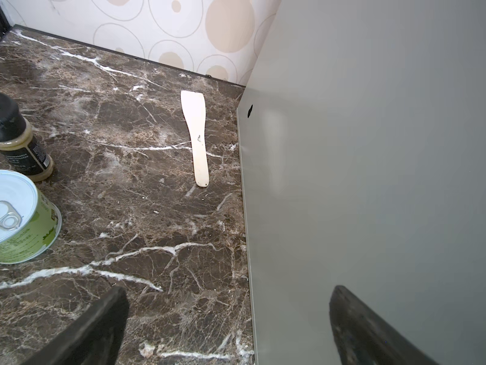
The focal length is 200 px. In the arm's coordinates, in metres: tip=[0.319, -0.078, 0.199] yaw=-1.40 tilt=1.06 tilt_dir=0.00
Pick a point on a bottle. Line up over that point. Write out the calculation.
Bottle: at (6, 132)
Where the gripper would land: (178, 315)
Gap right in the image: about -0.192 m
Gap up in the image: about 0.139 m
Image right, in the arm's axes = (cos(yaw), sin(yaw)) = (cos(-1.40), sin(-1.40)) = (0.170, -0.985)
Image up, in the arm's axes = (-sin(yaw), cos(yaw)) = (0.985, 0.170)
Move = gap right * image right + gap up * image up = -0.192 * (0.170, -0.985) + 0.139 * (0.985, 0.170) = (0.104, 0.213) m
Goal = tip + move = (0.319, -0.078) + (0.104, 0.213) = (0.423, 0.135) m
Distance to move = sqrt(0.104^2 + 0.213^2) = 0.237 m
Lined up already (within 0.02 m)? 0.237 >= 0.02, so no
